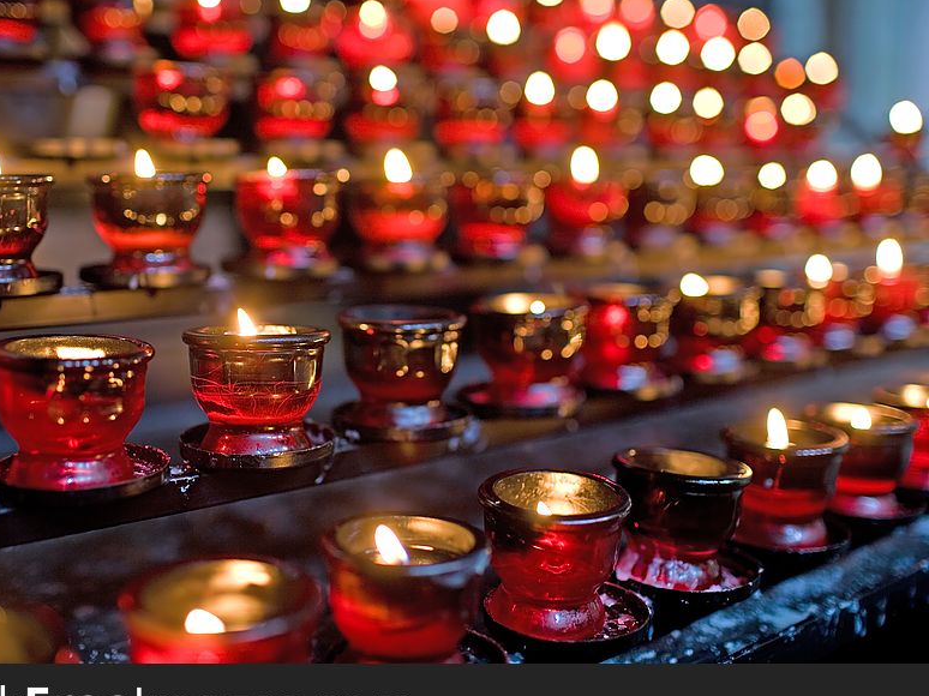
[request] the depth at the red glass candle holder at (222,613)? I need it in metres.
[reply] About 0.527 metres
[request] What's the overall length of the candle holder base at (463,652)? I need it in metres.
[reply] About 0.070 metres
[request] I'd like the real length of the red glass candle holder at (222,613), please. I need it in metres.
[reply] About 0.065 metres
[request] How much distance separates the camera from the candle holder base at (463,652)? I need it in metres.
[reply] About 0.576 metres
